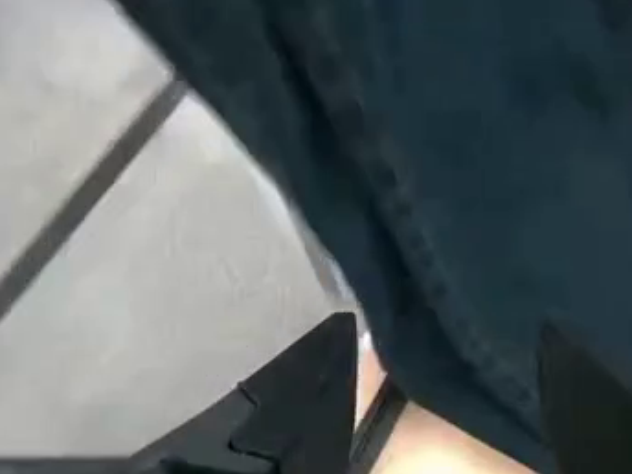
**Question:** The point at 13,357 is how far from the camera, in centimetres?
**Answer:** The z-distance from the camera to the point at 13,357 is 138.0 cm.

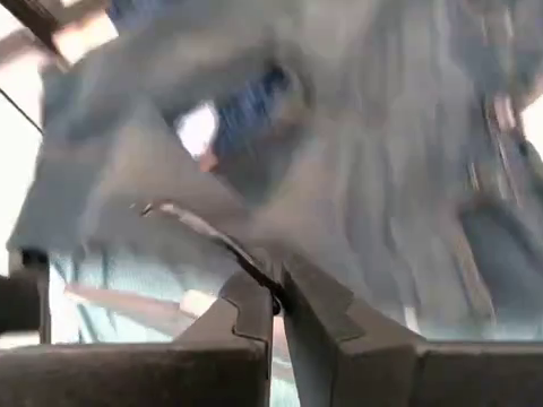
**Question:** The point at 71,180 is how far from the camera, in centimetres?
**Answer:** The z-distance from the camera to the point at 71,180 is 52.1 cm.

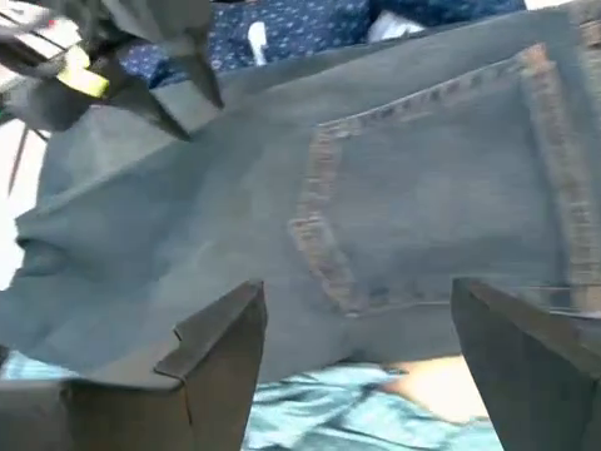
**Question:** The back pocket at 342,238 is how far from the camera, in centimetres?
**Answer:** The z-distance from the camera to the back pocket at 342,238 is 27.1 cm.

